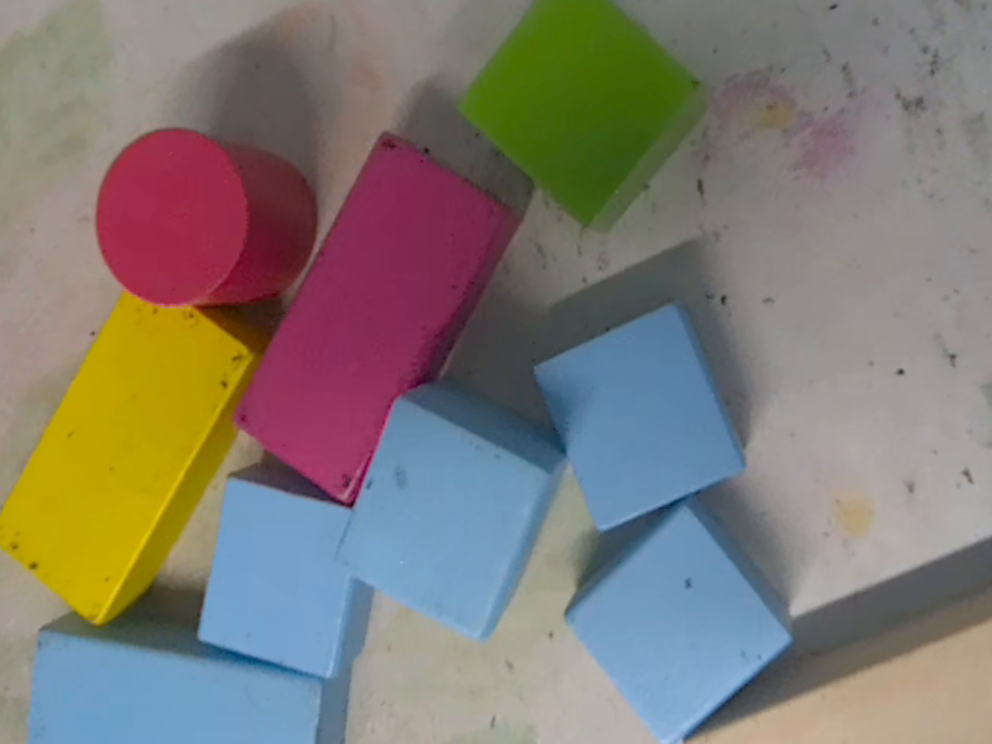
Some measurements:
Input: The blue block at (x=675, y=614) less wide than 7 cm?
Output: Yes
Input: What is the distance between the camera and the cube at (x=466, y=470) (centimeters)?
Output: 17.0
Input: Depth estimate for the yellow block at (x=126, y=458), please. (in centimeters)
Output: 19.6
